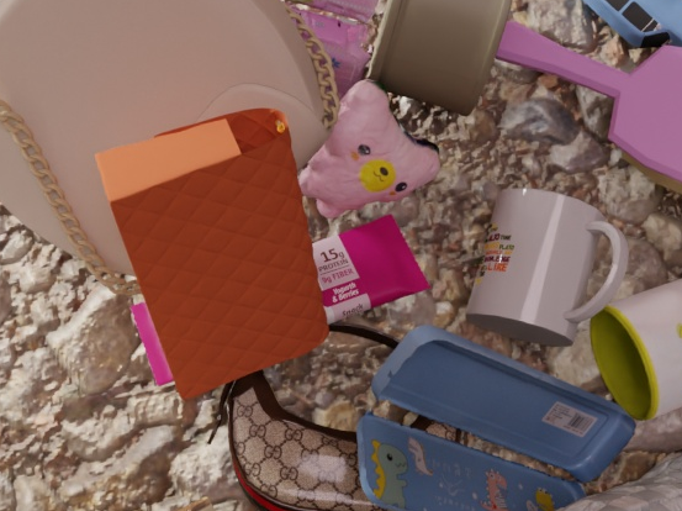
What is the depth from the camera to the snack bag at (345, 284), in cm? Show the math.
Edges: (142, 346), (412, 253)
Real size across the view ≈ 19.6 cm
Size in the image = √((412 - 142)² + (346 - 253)²) = 286 px
Focal length ≈ 1130 px
Depth = focal length × real size / size in the image = 1130 × 19.6 / 286 = 77.4 cm
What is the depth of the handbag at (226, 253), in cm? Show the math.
Edges: (184, 127), (265, 369)
Real size across the view ≈ 15.4 cm
Size in the image = √((265 - 184)² + (369 - 127)²) = 255 px
Depth = focal length × real size / size in the image = 1130 × 15.4 / 255 = 68.2 cm
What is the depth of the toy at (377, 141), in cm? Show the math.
Edges: (302, 193), (392, 111)
Real size across the view ≈ 8.4 cm
Size in the image = √((392 - 302)² + (193 - 111)²) = 122 px
Depth = focal length × real size / size in the image = 1130 × 8.4 / 122 = 77.8 cm
